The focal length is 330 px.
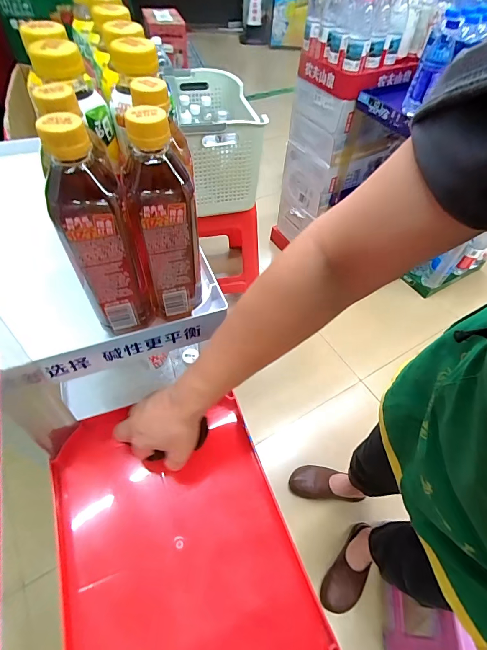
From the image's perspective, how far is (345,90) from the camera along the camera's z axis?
3.409ft

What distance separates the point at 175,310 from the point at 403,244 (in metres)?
0.236

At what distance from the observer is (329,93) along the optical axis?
108.4 cm

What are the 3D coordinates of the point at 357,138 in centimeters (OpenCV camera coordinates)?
(39.8, -65.4, 117.4)

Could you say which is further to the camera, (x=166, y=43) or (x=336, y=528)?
(x=166, y=43)

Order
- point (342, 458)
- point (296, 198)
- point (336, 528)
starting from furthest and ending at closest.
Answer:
point (296, 198) → point (342, 458) → point (336, 528)

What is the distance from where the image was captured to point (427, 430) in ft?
1.409

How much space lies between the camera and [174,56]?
2.123 m

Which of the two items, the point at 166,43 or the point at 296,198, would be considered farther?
the point at 166,43

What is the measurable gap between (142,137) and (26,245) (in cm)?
59.2

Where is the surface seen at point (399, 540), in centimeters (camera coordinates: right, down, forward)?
(30.1, 41.5, 64.6)

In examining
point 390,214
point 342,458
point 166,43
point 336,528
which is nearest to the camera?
point 390,214

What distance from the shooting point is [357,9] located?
93.4cm

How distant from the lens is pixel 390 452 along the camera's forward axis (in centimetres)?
58.3

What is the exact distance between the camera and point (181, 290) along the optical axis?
0.344m

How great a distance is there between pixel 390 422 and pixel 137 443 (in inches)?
16.05

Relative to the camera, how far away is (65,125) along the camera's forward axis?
223 millimetres

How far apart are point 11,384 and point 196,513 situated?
247 millimetres

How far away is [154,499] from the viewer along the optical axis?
39.8 centimetres

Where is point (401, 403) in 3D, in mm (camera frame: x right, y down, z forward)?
(248, 124, 525)

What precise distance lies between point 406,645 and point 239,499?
710mm

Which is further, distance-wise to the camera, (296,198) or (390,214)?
(296,198)

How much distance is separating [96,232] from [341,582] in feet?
3.303
